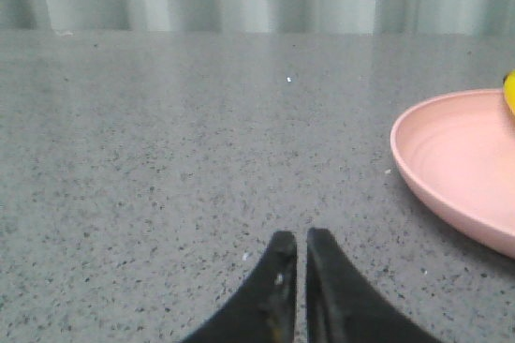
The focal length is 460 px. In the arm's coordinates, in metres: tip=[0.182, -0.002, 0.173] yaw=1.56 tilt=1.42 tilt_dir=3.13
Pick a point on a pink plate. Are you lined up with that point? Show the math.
Pink plate: pixel (471, 162)
Spot straight below the gripper: below the image
Error right in the image ≈ 0.118 m
Error up in the image ≈ 0.178 m
Image right, in the arm's axes = (cos(yaw), sin(yaw)) = (cos(1.56), sin(1.56)) = (0.011, 1.000)
Image up, in the arm's axes = (-sin(yaw), cos(yaw)) = (-1.000, 0.011)
Move = error right × image right + error up × image up = 0.118 × (0.011, 1.000) + 0.178 × (-1.000, 0.011) = (-0.177, 0.120) m
New position = tip + move = (0.182, -0.002) + (-0.177, 0.120) = (0.005, 0.118) m
Length of the move = √((-0.177)² + 0.120²) = 0.214 m
Lined up (within 0.02 m)? 0.214 ≥ 0.02, so no
